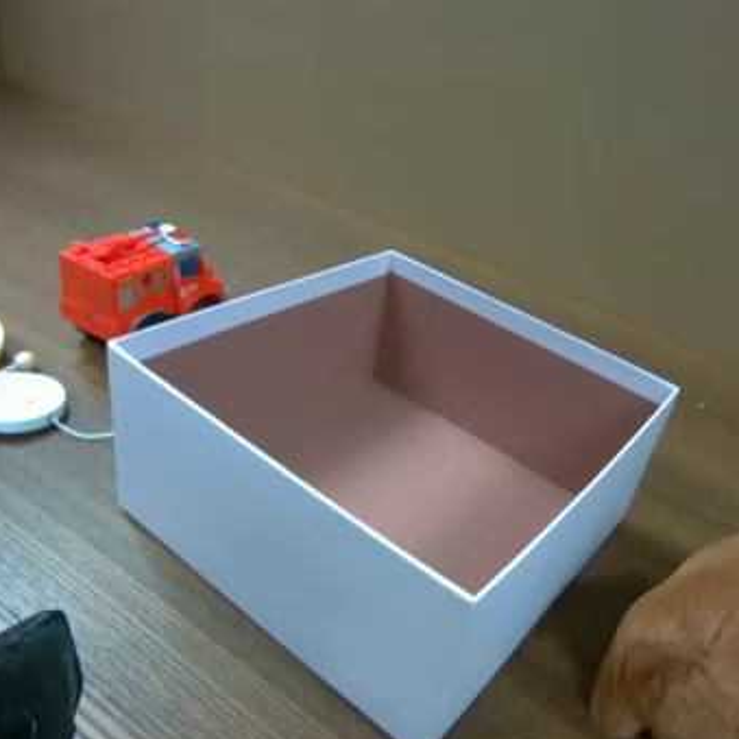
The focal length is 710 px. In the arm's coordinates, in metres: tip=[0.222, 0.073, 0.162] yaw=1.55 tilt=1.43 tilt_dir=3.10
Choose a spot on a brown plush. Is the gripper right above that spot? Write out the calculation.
Brown plush: at (737, 657)
Going straight down, the gripper lands: below the image
Error right in the image: about 0.132 m
Error up in the image: about 0.102 m
Image right, in the arm's axes = (cos(yaw), sin(yaw)) = (cos(1.55), sin(1.55)) = (0.021, 1.000)
Image up, in the arm's axes = (-sin(yaw), cos(yaw)) = (-1.000, 0.021)
Move = error right * image right + error up * image up = 0.132 * (0.021, 1.000) + 0.102 * (-1.000, 0.021) = (-0.099, 0.134) m
Target = tip + move = (0.222, 0.073) + (-0.099, 0.134) = (0.123, 0.207) m
Distance to move = sqrt((-0.099)^2 + 0.134^2) = 0.167 m
Lined up (within 0.02 m)? 0.167 >= 0.02, so no
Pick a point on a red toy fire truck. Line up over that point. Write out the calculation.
Red toy fire truck: at (140, 280)
Going straight down, the gripper lands: below the image
Error right in the image: about -0.157 m
Error up in the image: about 0.320 m
Image right, in the arm's axes = (cos(yaw), sin(yaw)) = (cos(1.55), sin(1.55)) = (0.021, 1.000)
Image up, in the arm's axes = (-sin(yaw), cos(yaw)) = (-1.000, 0.021)
Move = error right * image right + error up * image up = -0.157 * (0.021, 1.000) + 0.320 * (-1.000, 0.021) = (-0.323, -0.150) m
Target = tip + move = (0.222, 0.073) + (-0.323, -0.150) = (-0.101, -0.077) m
Distance to move = sqrt((-0.323)^2 + (-0.150)^2) = 0.356 m
Lined up to begin with (within 0.02 m)? 0.356 >= 0.02, so no
